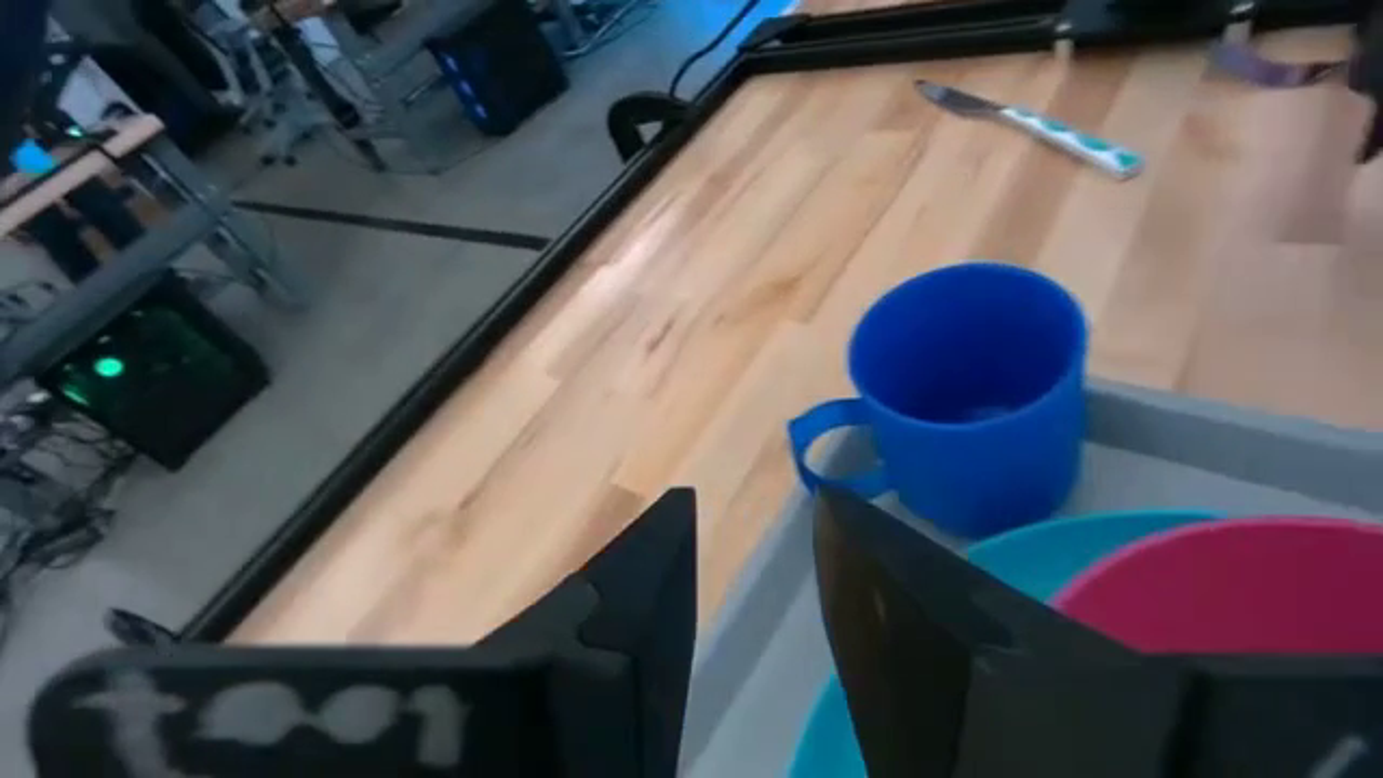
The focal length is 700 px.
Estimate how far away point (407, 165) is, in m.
3.679
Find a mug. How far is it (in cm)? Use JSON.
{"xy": [967, 400], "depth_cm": 33.0}
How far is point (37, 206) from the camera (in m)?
2.217
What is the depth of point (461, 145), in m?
3.594
